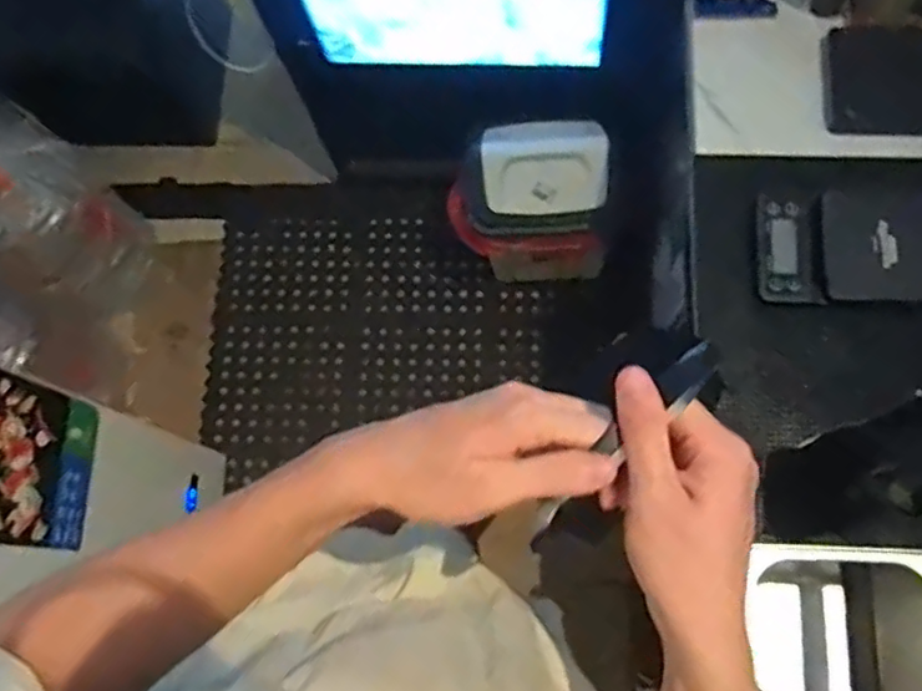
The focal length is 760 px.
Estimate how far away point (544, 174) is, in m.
1.282
